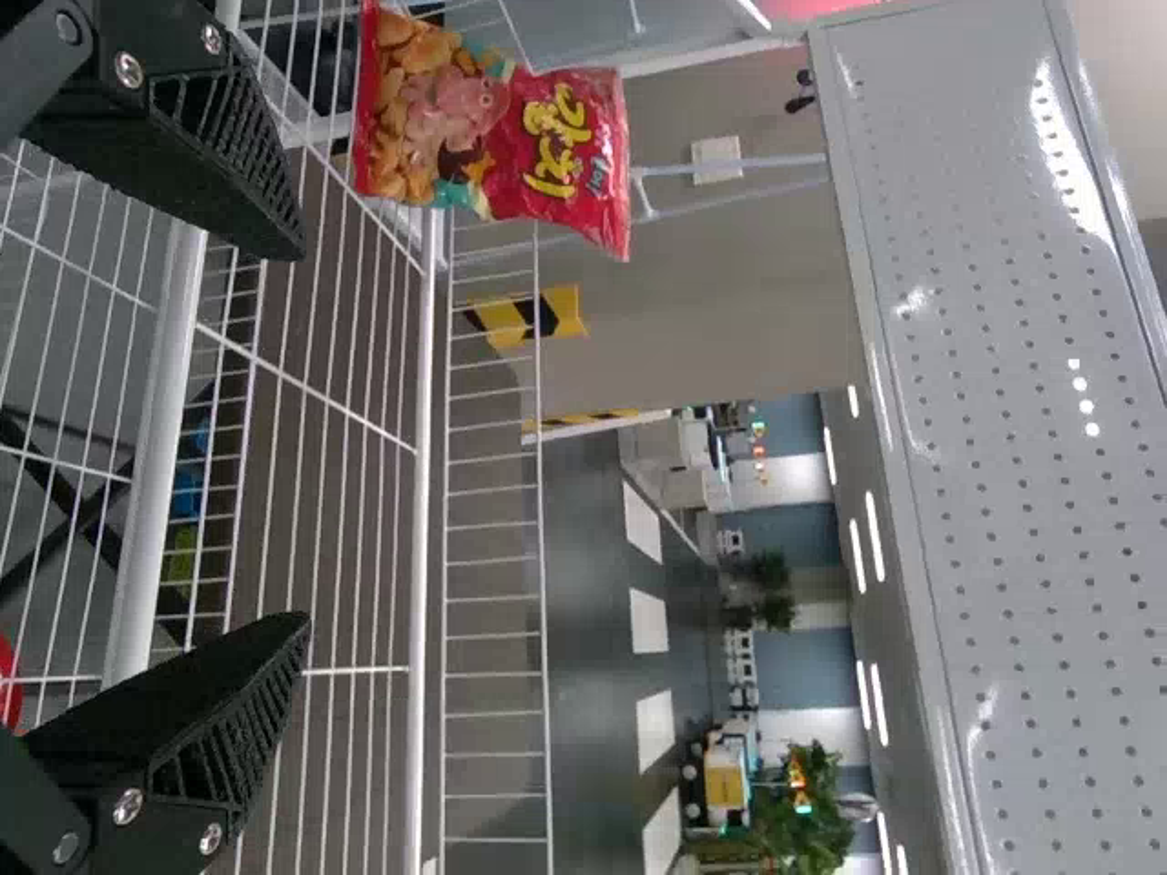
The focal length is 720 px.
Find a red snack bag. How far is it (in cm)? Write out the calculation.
Position in the image: (557, 144)
Opposite edges: (496, 164), (628, 164)
Apparent size = 628 - 496 = 132 px
Actual size ≈ 11.0 cm
Depth = focal length * actual size / apparent size = 720 * 11.0 / 132 = 60.0 cm
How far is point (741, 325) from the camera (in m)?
1.830
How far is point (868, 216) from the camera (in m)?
0.542
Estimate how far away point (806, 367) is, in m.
2.113
